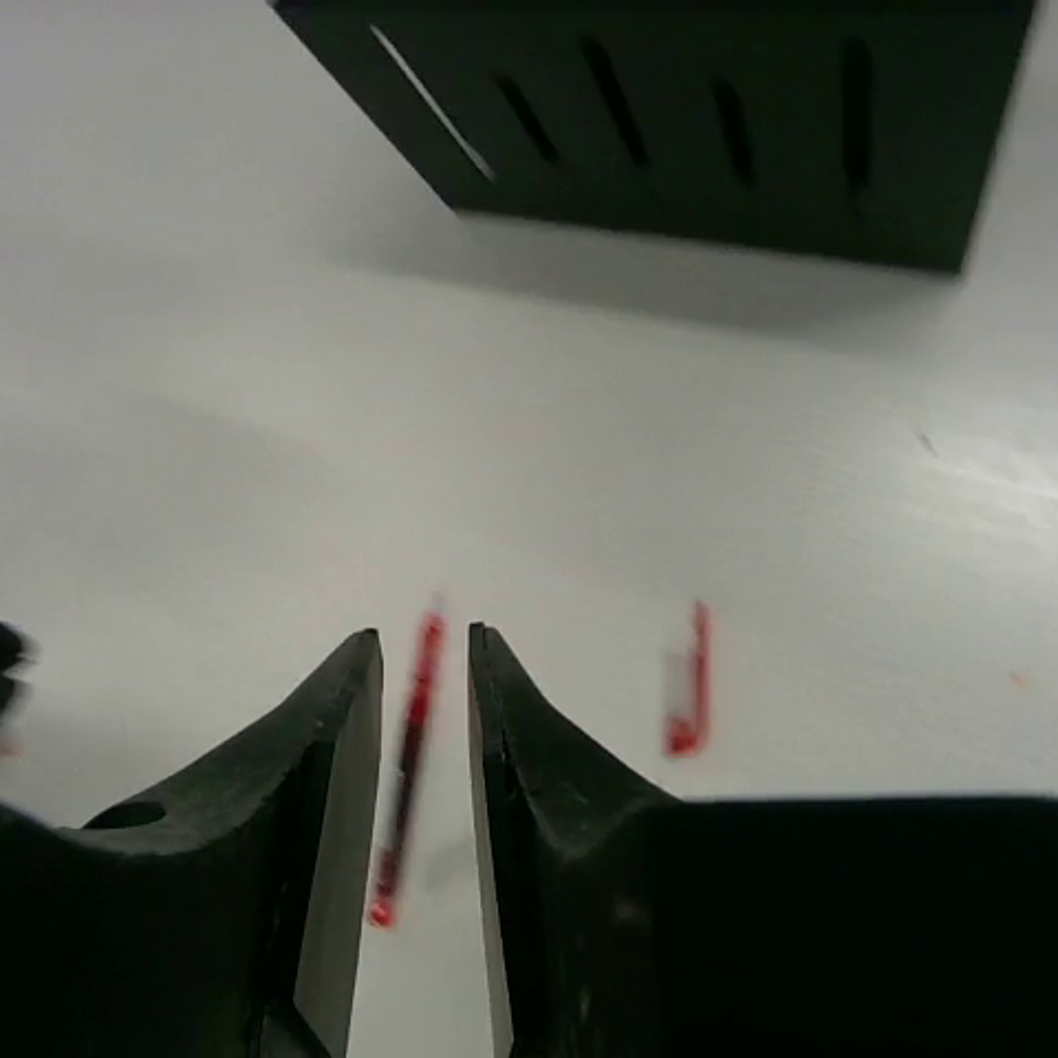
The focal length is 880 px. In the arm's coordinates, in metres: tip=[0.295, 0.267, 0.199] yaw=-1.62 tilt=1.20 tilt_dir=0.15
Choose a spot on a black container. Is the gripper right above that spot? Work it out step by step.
Black container: pixel (805, 126)
Spot straight below the gripper: (668, 712)
Error right in the image ≈ 0.069 m
Error up in the image ≈ 0.137 m
Image right, in the arm's axes = (cos(yaw), sin(yaw)) = (cos(-1.62), sin(-1.62)) = (-0.049, -0.999)
Image up, in the arm's axes = (-sin(yaw), cos(yaw)) = (0.999, -0.049)
Move = error right × image right + error up × image up = 0.069 × (-0.049, -0.999) + 0.137 × (0.999, -0.049) = (0.133, -0.076) m
New position = tip + move = (0.295, 0.267) + (0.133, -0.076) = (0.428, 0.191) m
Length of the move = √(0.133² + (-0.076)²) = 0.153 m
Lined up (within 0.02 m)? 0.153 ≥ 0.02, so no
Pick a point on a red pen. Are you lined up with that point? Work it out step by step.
Red pen: pixel (433, 629)
Spot straight below the gripper: (668, 712)
Error right in the image ≈ -0.089 m
Error up in the image ≈ 0.036 m
Image right, in the arm's axes = (cos(yaw), sin(yaw)) = (cos(-1.62), sin(-1.62)) = (-0.049, -0.999)
Image up, in the arm's axes = (-sin(yaw), cos(yaw)) = (0.999, -0.049)
Move = error right × image right + error up × image up = -0.089 × (-0.049, -0.999) + 0.036 × (0.999, -0.049) = (0.040, 0.087) m
New position = tip + move = (0.295, 0.267) + (0.040, 0.087) = (0.335, 0.354) m
Length of the move = √(0.040² + 0.087²) = 0.096 m
Lined up (within 0.02 m)? 0.096 ≥ 0.02, so no
